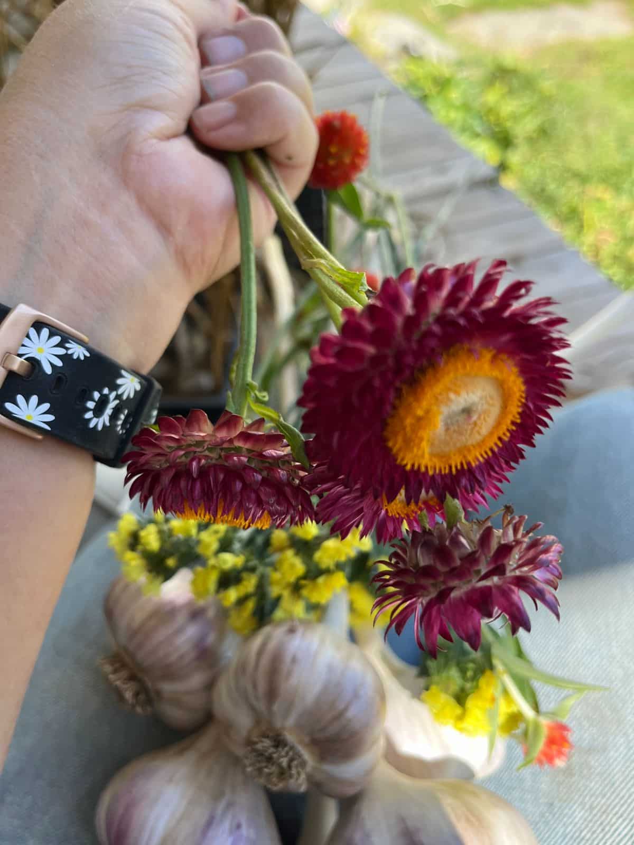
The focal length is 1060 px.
Q1. If you measured straight from the yellow flower center located at x=456, y=412 to the green leaf located at x=538, y=674 with a ruler, what would you get (millimetres)?
A1. 102 mm

Q2. Can you see whether pixel x=413, y=446 or the green leaf located at x=538, y=674 is farther from the camera?
A2. the green leaf located at x=538, y=674

Q3. What's the distance between the green stem located at x=244, y=290 and the garlic root located at x=302, y=710 (millimetres)?
A3. 116 mm

Q4. Is the yellow flower center located at x=456, y=412 in excess of 90 mm from the lens?
A4. yes

Q5. Which of the two, the green stem located at x=244, y=290 or the garlic root located at x=302, y=710, is further from the camera?
A5. the garlic root

Q6. So how far is pixel x=413, y=446 from pixel x=373, y=318 (millimetres)?
A6. 29 mm

Q7. Which is the closer of the two, pixel x=25, y=252 or pixel x=373, y=318?
A7. pixel x=373, y=318

Q8. Give me the depth of pixel x=538, y=341. Answer in millimetres.
A8. 201 mm

